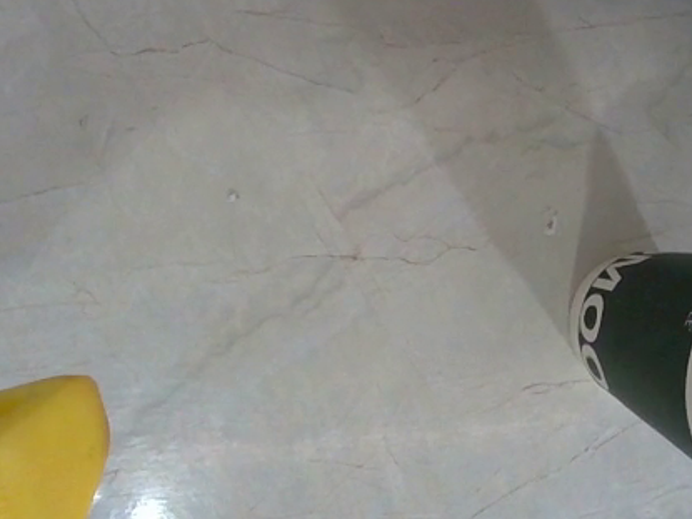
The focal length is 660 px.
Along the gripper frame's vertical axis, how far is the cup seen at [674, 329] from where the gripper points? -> 0.070 metres down
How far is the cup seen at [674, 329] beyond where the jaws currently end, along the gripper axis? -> 0.100 metres
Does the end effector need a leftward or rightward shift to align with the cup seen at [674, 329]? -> right
